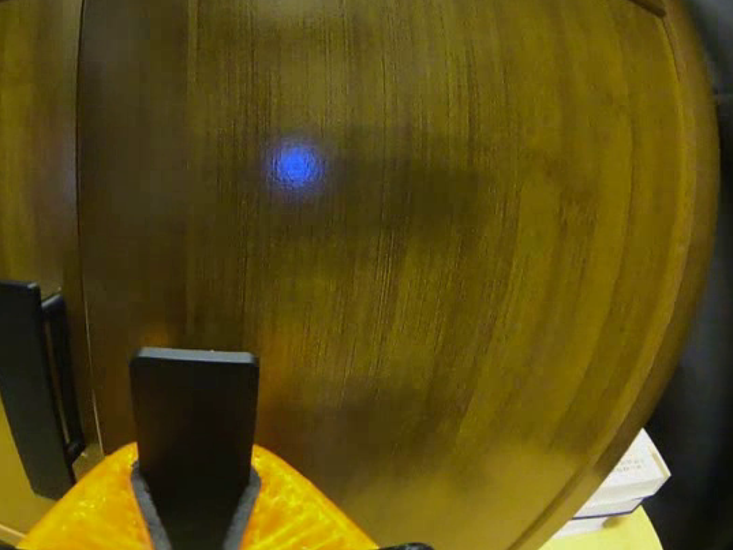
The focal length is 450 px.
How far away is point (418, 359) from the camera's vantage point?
16.4 cm

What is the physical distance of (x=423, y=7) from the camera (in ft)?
0.426

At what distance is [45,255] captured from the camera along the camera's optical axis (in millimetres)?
154

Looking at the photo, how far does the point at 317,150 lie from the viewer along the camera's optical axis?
0.454 feet

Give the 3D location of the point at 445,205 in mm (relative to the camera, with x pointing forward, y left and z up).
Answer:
(150, -29, 26)

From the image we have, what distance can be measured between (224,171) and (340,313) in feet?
0.224

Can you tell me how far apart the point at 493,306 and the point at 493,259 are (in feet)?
0.065

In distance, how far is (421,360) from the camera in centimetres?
16.4

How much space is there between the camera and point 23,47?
0.122 metres

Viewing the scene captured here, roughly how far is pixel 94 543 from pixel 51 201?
6.14 inches

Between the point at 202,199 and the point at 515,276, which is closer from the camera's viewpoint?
the point at 202,199

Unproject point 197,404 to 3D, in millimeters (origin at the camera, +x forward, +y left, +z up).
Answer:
(99, 40, -38)

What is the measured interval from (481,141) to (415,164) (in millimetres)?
27

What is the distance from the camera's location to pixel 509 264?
158 mm

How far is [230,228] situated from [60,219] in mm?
83

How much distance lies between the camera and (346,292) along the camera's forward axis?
15.3cm

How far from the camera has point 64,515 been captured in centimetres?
7.0

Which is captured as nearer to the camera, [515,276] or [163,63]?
[163,63]

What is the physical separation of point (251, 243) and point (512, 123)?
10.6cm

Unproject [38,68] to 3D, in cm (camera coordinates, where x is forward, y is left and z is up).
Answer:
(12.7, 13.0, 10.3)
